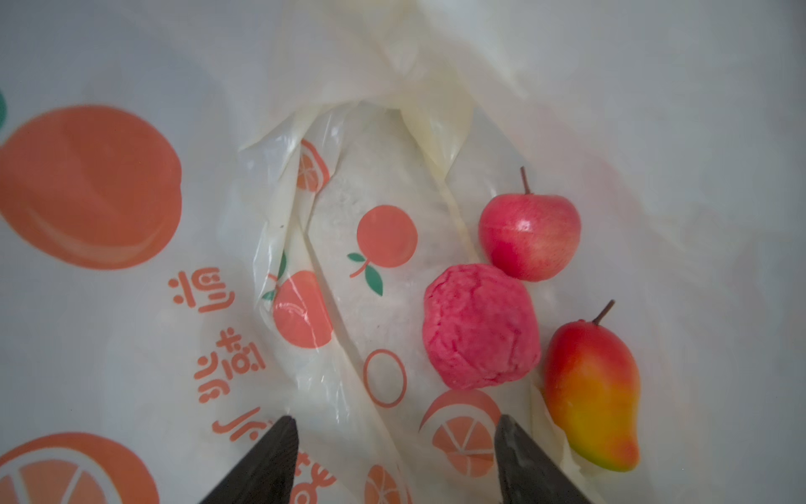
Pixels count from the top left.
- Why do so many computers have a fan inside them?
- The fan moves air over the hot parts to keep them from overheating.
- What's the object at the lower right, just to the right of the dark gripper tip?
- A red and yellow mango
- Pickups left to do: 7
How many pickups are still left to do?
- 7 pickups
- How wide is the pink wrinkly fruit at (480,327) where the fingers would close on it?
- 6.2 centimeters
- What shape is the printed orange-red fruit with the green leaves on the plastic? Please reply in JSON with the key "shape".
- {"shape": "round"}
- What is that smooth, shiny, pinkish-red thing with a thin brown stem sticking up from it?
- It looks like a small red apple.
